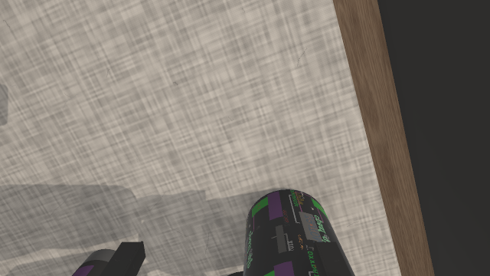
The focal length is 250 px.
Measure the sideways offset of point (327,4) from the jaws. Just about 6.8 centimeters to the right.
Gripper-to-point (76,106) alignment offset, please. I'd say 13.4 centimeters to the left and 5.7 centimeters up.
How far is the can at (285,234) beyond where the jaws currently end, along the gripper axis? 2.5 centimeters.
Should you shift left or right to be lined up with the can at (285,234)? Right for the can at (285,234).
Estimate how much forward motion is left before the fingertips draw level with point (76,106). About 10.0 centimeters, forward only.
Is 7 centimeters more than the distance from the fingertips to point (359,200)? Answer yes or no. No.
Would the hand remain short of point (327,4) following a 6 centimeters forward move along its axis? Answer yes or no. Yes.
